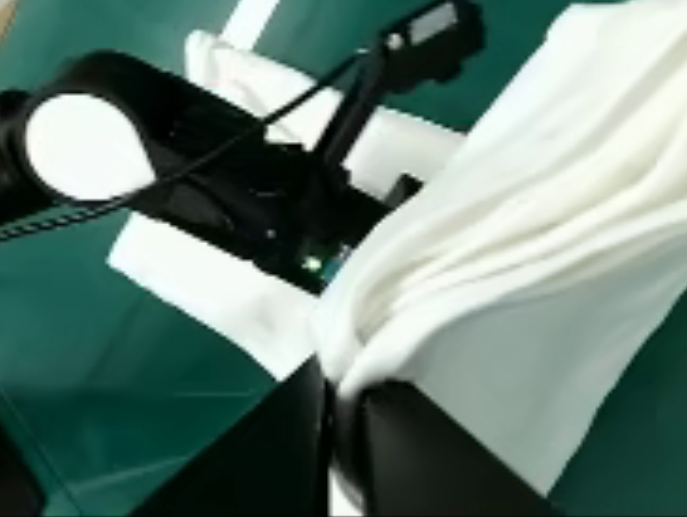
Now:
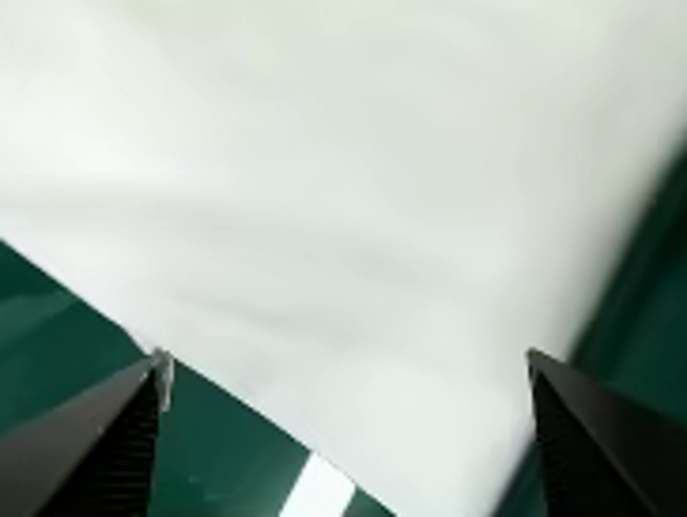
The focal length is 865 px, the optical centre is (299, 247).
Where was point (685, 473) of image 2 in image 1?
on the gripper
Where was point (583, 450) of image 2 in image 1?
on the gripper
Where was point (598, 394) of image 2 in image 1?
on the gripper
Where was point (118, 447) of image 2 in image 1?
on the gripper
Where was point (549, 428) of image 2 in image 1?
on the gripper
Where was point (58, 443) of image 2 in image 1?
on the gripper
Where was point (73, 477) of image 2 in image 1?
on the gripper
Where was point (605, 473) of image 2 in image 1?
on the gripper
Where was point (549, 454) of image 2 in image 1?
on the gripper
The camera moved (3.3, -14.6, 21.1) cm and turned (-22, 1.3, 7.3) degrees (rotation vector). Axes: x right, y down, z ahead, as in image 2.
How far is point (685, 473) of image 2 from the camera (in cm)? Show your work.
Same point in image 1: it moves with the camera, so can't triangulate
Depth by eye ≈ 11.1 cm
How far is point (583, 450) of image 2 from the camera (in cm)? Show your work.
Same point in image 1: it moves with the camera, so can't triangulate
Depth by eye ≈ 13.5 cm
